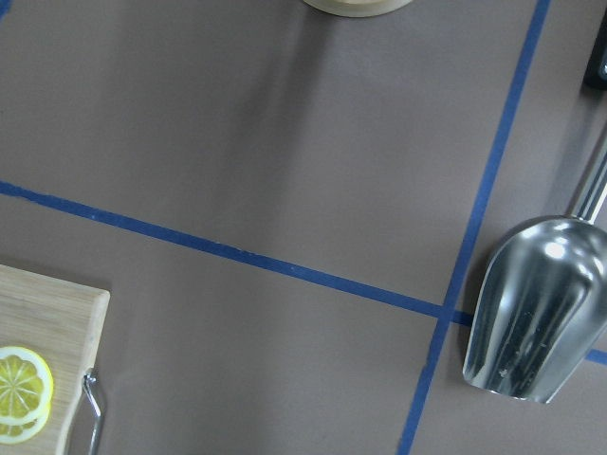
Find the distance between point (306, 282) and point (470, 203). Report lengths in cm. 14.3 cm
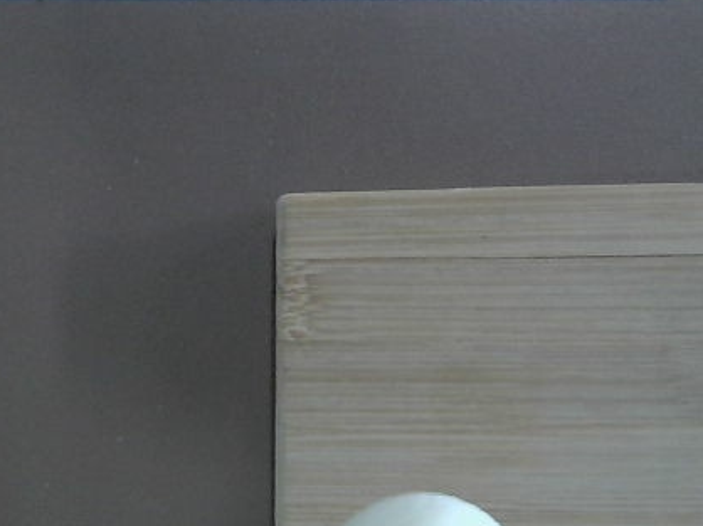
Find the distance between point (291, 325) and point (209, 281). Report lengths in cm. 3.6 cm
